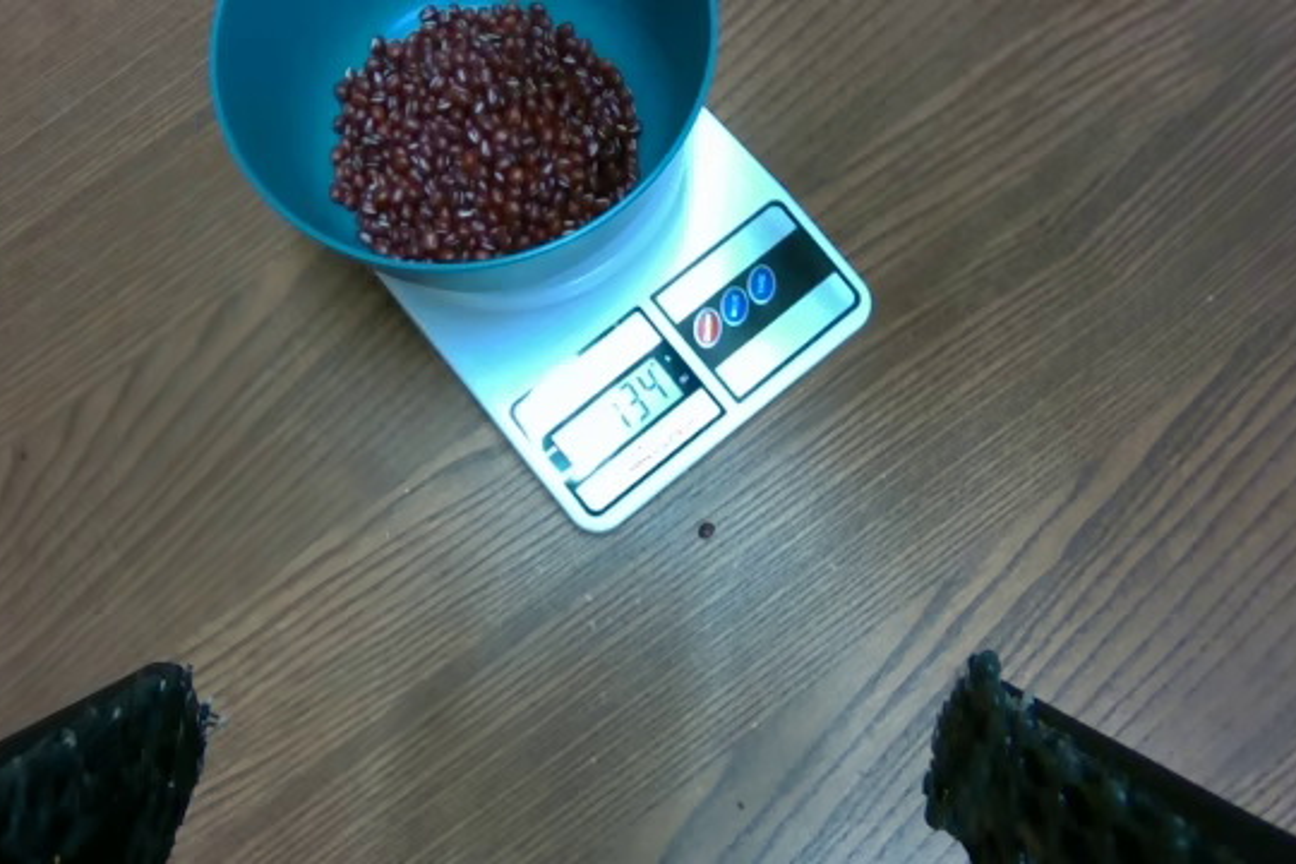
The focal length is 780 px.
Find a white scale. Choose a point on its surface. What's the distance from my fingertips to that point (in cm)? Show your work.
Where the fingertips would meet: at (573, 711), depth ≈ 9.5 cm
White scale: at (618, 361), depth ≈ 31.0 cm
Forward = object depth - fingertip depth = 31.0 - 9.5 = 21.5 cm
Right of the fingertips ≈ 1.5 cm
Down from the fingertips ≈ -6.3 cm
Distance = √(forward² + right² + down²) = √(21.5² + 1.5² + (-6.3)²) = 22.5 cm
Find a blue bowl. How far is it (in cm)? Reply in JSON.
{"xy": [286, 44], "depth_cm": 28.1}
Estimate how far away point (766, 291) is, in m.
0.314
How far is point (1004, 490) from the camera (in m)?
0.310
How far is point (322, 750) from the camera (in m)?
0.305
